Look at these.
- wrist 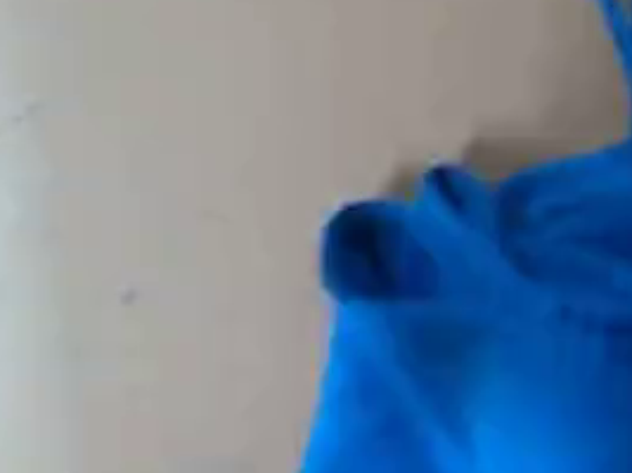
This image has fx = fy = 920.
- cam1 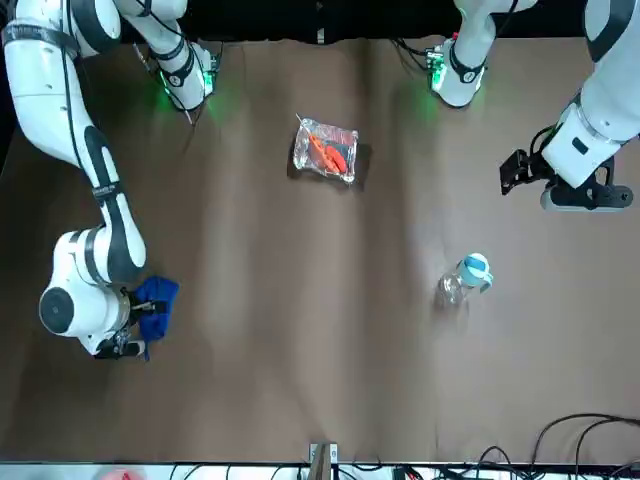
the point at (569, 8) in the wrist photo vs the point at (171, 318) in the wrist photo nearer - the point at (569, 8) in the wrist photo
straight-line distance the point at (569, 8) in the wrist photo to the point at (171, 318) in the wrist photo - 0.111 m
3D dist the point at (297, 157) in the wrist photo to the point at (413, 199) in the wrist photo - 0.027 m
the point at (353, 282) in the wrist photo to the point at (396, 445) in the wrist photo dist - 0.042 m
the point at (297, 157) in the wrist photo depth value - 0.201 m
